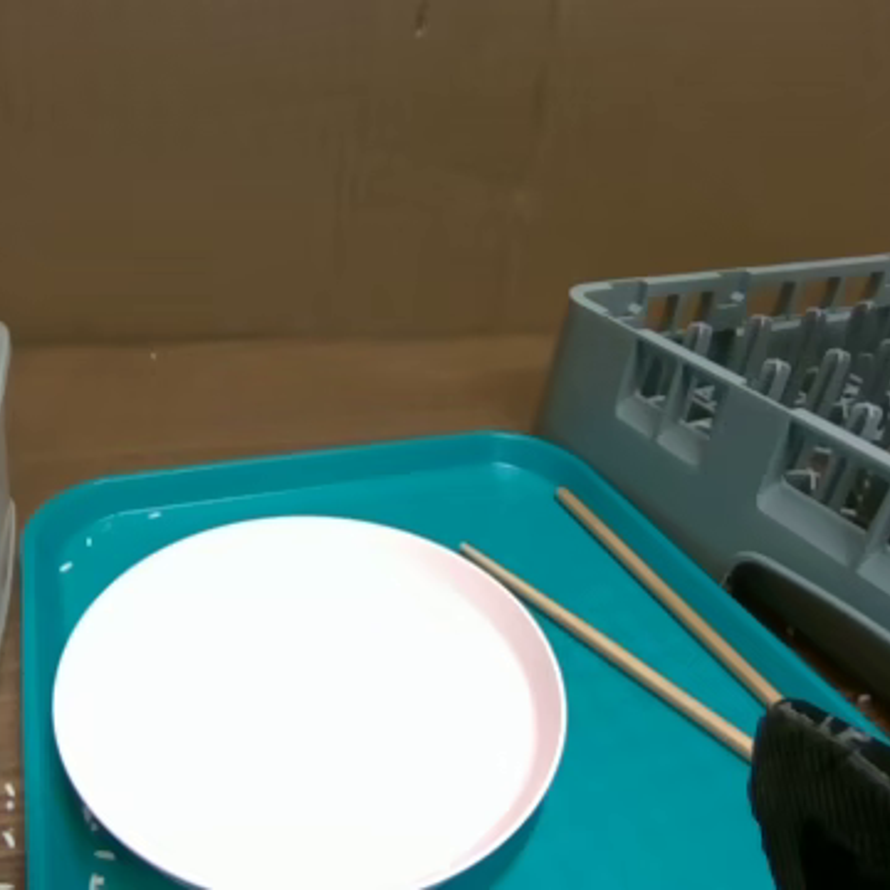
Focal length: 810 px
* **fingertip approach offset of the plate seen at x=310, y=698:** 17 cm
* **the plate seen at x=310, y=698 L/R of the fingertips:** left
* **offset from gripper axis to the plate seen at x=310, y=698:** 2 cm left / 15 cm down
